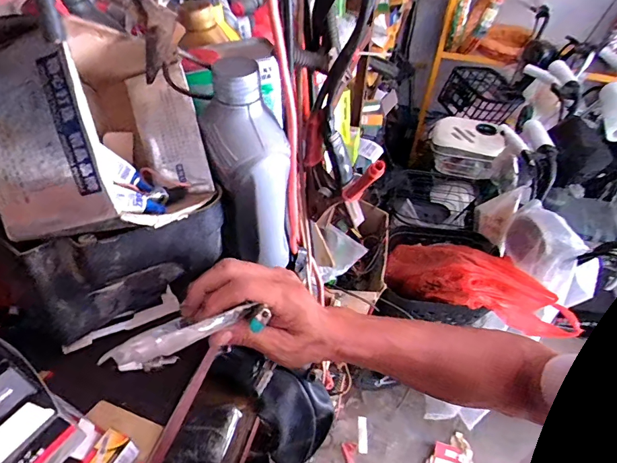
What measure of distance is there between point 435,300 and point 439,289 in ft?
0.115

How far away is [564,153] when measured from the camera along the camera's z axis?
3.416 feet

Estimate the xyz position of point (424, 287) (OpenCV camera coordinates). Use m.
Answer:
(0.307, 0.148, 1.065)

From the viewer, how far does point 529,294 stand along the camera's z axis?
3.246ft

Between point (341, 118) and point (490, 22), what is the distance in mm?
1307

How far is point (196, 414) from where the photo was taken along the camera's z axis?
0.650 m

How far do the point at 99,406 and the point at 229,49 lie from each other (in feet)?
1.275

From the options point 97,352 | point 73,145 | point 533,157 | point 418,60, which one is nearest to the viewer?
point 73,145

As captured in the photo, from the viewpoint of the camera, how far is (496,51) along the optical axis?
6.335ft

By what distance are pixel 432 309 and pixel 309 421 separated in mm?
495

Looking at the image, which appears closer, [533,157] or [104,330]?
[104,330]

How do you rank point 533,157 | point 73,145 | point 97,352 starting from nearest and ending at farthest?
point 73,145 → point 97,352 → point 533,157

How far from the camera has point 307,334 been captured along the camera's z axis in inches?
13.69

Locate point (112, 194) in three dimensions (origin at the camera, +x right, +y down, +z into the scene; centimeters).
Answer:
(-16.1, -3.0, 32.9)

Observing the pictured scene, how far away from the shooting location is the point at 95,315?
1.195ft

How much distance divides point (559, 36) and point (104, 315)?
2308 millimetres

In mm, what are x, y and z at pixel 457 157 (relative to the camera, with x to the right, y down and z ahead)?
(613, -302, 1645)

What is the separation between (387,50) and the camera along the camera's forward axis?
156.8 centimetres

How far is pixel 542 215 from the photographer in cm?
99.9

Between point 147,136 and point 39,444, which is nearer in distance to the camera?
point 39,444

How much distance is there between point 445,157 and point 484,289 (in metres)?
0.811

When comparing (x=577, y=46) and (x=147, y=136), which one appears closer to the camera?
(x=147, y=136)

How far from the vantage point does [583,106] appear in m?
1.316
